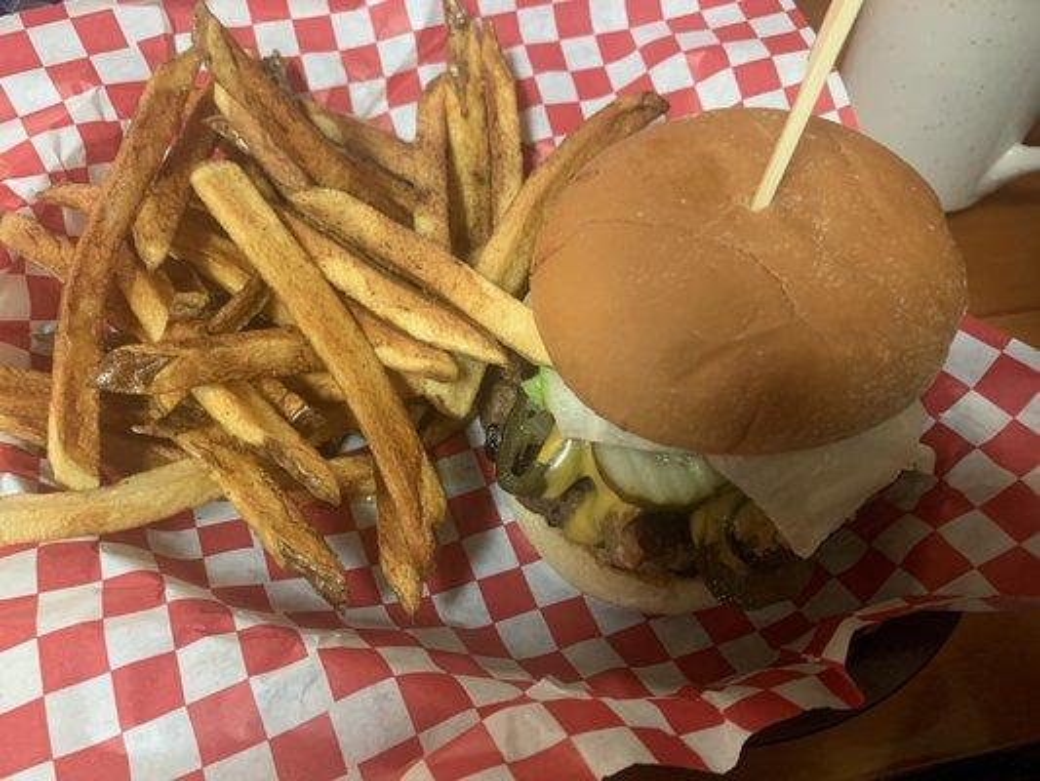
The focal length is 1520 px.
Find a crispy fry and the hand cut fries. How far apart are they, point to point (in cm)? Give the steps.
Crispy fry: at (332, 350), depth ~ 38.3 cm
Hand cut fries: at (102, 270), depth ~ 38.5 cm
Difference in the image plane ~ 6.2 cm
Depth difference = 38.5 - 38.3 = 0.2 cm
Distance = sqrt(difference in the image plane**2 + depth difference**2) = sqrt(6.2**2 + 0.2**2) = 6.2 cm
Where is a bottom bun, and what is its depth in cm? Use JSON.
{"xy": [611, 576], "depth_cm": 41.1}
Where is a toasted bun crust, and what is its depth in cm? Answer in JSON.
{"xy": [746, 286], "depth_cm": 35.0}
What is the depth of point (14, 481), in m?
0.388
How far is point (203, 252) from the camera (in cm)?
41.3
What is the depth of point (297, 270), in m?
0.390
